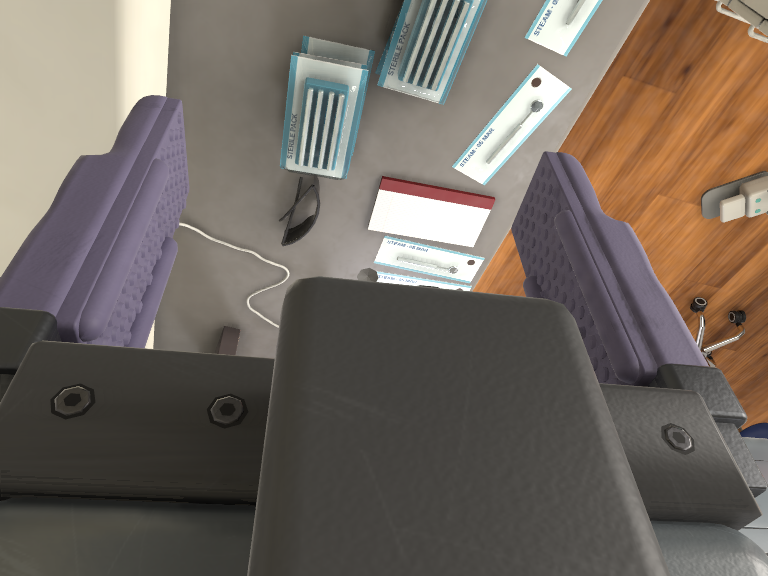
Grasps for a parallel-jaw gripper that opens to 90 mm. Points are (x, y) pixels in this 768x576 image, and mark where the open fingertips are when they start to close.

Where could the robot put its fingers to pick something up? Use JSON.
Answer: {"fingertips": [[283, 200], [321, 215]]}

